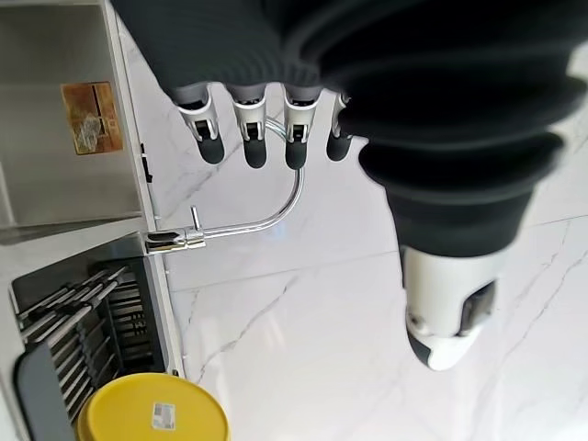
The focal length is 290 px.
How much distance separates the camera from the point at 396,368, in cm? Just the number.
83.1
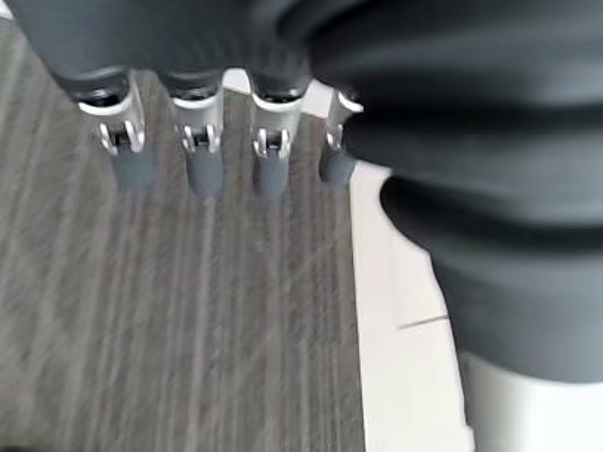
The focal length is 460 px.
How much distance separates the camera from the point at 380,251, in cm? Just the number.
78.7
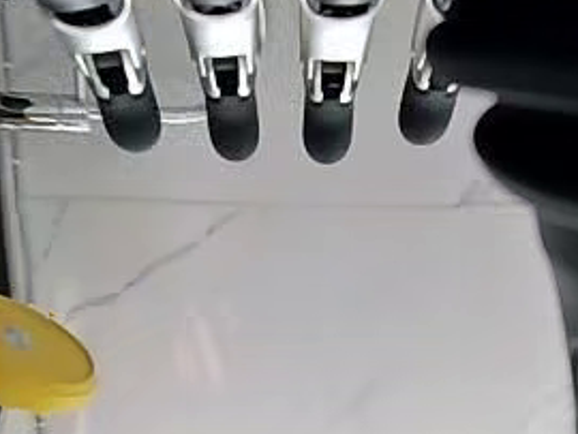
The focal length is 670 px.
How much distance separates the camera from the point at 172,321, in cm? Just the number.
103.0
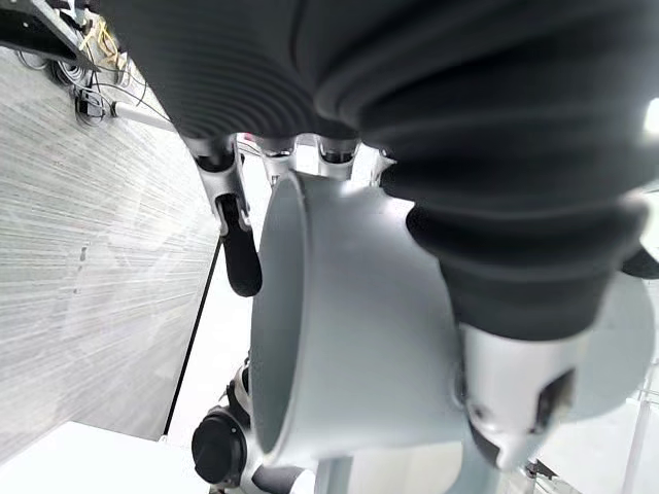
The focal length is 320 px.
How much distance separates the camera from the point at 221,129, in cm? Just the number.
9.5
